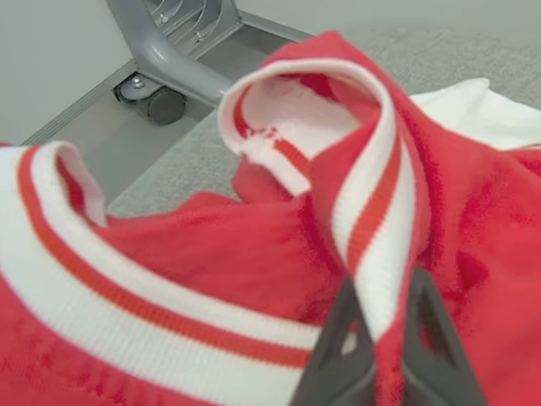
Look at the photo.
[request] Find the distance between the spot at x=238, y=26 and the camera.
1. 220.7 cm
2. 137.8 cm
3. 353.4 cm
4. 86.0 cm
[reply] 4. 86.0 cm
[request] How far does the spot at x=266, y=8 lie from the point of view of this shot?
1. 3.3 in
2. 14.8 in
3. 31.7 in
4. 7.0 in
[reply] 3. 31.7 in
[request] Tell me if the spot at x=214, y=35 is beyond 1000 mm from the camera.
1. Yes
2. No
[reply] 2. No
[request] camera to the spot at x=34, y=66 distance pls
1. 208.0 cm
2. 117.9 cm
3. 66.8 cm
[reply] 3. 66.8 cm
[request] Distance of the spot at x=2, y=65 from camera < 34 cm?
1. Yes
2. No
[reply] 2. No
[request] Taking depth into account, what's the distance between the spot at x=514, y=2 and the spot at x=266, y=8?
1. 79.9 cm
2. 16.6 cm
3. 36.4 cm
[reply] 3. 36.4 cm
